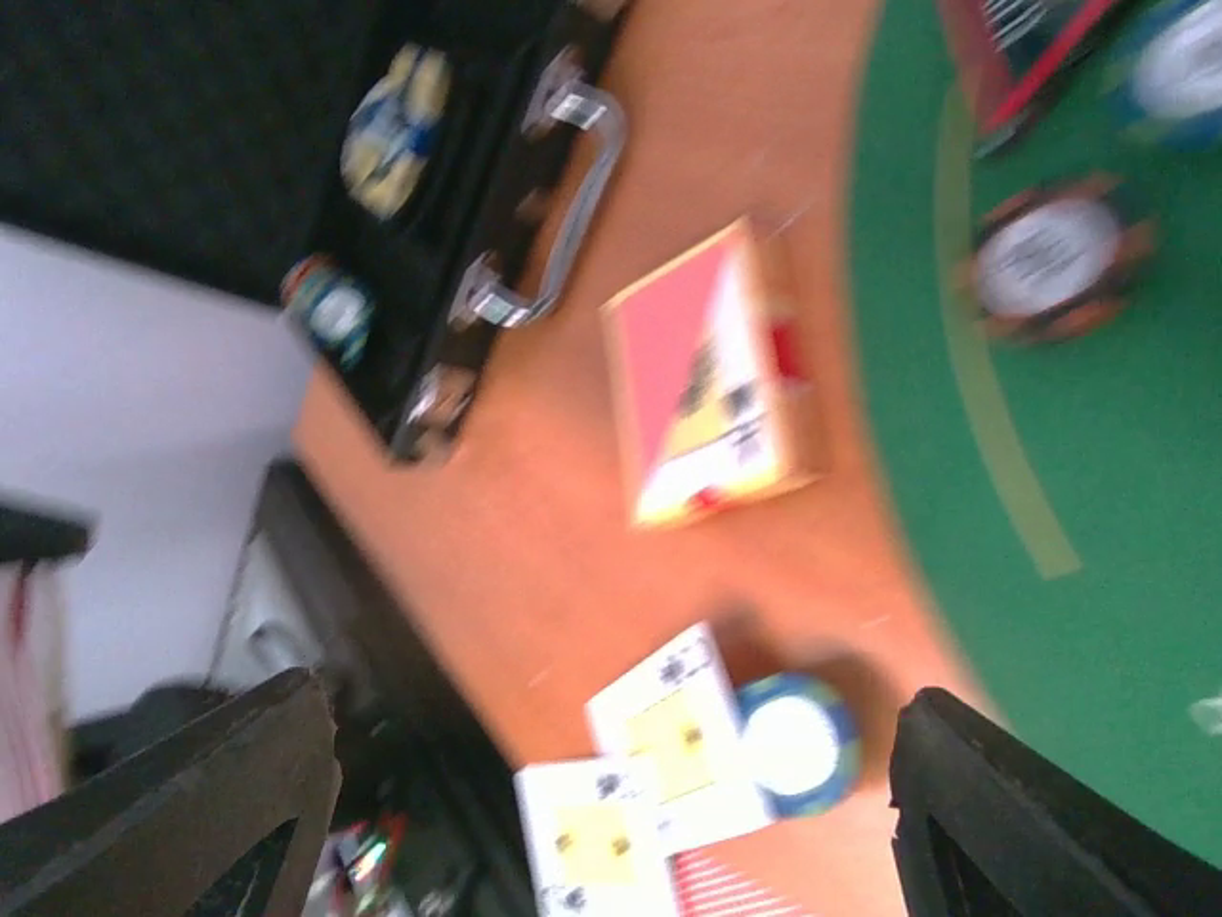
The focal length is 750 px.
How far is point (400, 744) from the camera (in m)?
0.403
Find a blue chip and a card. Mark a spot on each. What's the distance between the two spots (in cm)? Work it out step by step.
Blue chip: pixel (799, 730), depth ≈ 21.5 cm
Card: pixel (669, 715), depth ≈ 26.0 cm
Difference in the image plane ≈ 3.6 cm
Depth difference = 26.0 - 21.5 = 4.5 cm
Straight-line distance = √(difference in the image plane² + depth difference²) = √(3.6² + 4.5²) = 5.8 cm
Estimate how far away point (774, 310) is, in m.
0.248
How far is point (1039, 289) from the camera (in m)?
0.187
